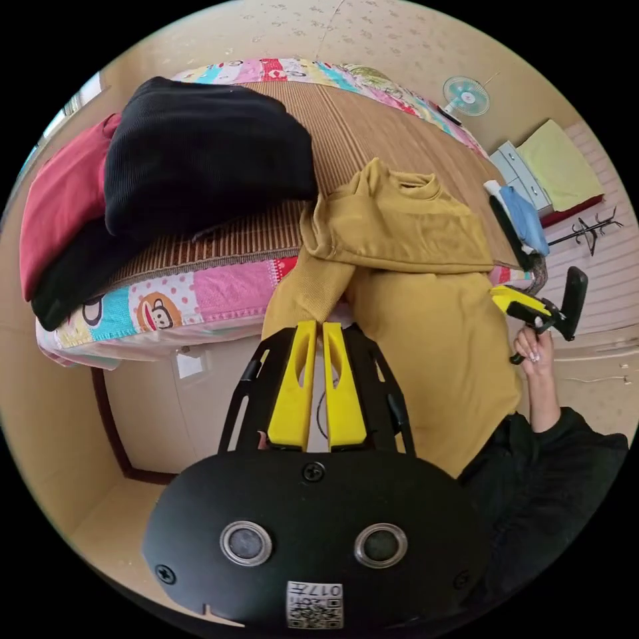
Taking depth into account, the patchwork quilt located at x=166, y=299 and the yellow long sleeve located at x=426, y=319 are 44.4 cm apart.
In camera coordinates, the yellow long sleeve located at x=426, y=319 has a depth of 30.7 cm.
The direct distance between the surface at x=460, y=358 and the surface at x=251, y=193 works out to 41.8 cm.
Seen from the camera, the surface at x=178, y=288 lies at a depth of 24.9 cm.
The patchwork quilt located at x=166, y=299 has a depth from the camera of 24.3 cm.
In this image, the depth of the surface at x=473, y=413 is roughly 26.6 cm.
